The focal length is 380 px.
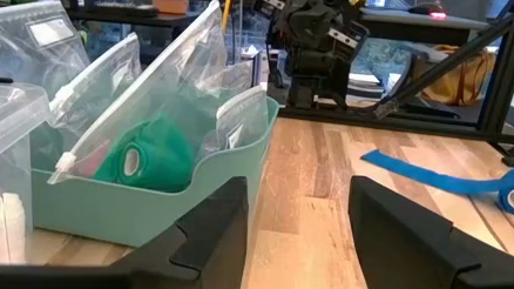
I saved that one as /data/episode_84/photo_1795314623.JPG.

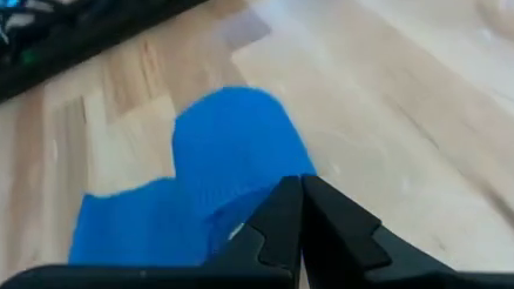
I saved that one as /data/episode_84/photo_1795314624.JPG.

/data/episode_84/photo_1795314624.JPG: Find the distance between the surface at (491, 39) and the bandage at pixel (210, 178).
168 millimeters.
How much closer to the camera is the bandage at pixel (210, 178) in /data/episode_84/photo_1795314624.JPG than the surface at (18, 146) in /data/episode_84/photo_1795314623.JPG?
139 millimeters.
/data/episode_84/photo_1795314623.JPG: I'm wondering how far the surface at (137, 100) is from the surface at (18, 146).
96 millimeters.
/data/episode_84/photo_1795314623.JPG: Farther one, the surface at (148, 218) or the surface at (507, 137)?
The surface at (507, 137).
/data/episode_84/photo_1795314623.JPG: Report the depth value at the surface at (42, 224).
360 millimeters.
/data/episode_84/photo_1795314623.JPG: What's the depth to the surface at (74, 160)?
309 millimeters.
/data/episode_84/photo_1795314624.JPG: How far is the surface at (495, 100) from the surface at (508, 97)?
5 millimeters.
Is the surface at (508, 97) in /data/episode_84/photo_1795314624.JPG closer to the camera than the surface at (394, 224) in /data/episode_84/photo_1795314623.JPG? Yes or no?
No.
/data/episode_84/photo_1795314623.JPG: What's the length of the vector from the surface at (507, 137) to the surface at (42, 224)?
776 millimeters.
